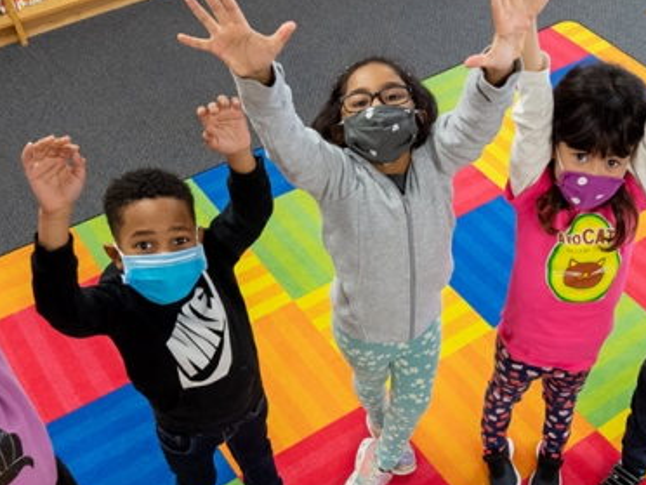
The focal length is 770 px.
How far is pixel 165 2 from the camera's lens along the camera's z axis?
4.25 metres

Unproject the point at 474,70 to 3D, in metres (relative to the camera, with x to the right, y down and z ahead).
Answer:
(0.28, -0.31, 1.41)

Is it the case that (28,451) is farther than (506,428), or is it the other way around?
(506,428)

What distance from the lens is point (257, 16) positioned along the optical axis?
410cm

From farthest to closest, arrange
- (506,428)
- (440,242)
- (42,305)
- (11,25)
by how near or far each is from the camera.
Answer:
(11,25) → (506,428) → (440,242) → (42,305)

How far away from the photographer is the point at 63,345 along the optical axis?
8.51 feet

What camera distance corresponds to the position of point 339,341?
1.75 m

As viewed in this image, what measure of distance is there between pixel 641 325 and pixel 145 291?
68.8 inches

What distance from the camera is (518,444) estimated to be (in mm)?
2212

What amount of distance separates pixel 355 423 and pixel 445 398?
0.29 meters

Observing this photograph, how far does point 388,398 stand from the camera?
2072mm

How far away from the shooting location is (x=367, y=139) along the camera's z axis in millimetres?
1467

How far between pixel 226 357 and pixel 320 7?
298 cm

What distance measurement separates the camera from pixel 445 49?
3794 mm

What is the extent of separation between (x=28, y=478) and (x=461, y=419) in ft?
4.21

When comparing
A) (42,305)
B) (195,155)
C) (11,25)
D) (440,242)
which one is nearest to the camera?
(42,305)

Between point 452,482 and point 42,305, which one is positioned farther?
point 452,482

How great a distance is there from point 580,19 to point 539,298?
2721mm

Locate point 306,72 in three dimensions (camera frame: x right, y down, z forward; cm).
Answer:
(-6, -80, 373)

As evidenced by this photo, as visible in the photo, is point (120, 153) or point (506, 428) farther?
point (120, 153)

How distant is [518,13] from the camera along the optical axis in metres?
1.34

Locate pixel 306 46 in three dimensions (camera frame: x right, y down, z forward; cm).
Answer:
(-7, -96, 389)

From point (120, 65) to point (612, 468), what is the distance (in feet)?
9.55
